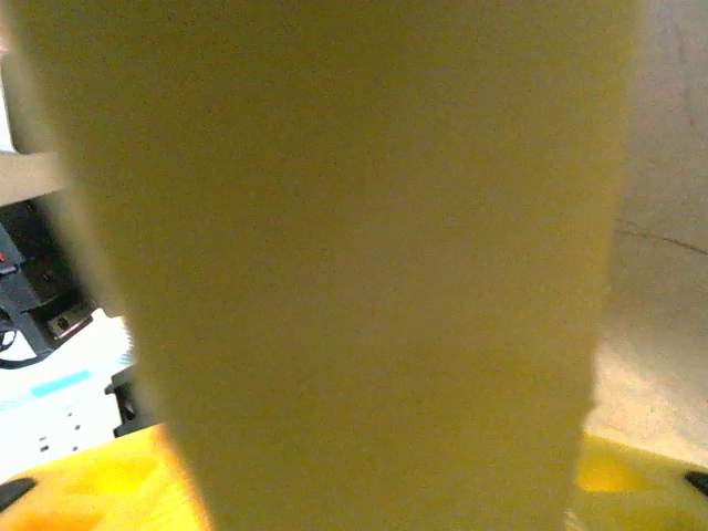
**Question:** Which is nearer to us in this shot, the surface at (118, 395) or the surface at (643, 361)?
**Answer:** The surface at (643, 361)

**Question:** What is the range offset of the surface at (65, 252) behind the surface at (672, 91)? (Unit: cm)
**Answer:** About 14.3 centimeters

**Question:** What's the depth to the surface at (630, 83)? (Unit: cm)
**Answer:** About 6.0 centimeters

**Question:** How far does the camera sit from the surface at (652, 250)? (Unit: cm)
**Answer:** About 6.5 centimeters

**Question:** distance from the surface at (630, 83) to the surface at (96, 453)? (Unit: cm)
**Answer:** About 9.9 centimeters

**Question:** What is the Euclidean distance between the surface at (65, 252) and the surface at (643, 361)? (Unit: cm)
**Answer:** About 22.1 centimeters

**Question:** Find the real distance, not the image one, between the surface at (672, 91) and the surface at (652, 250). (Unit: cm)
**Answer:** About 2.3 centimeters

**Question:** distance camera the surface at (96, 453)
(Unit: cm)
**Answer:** About 7.1 centimeters

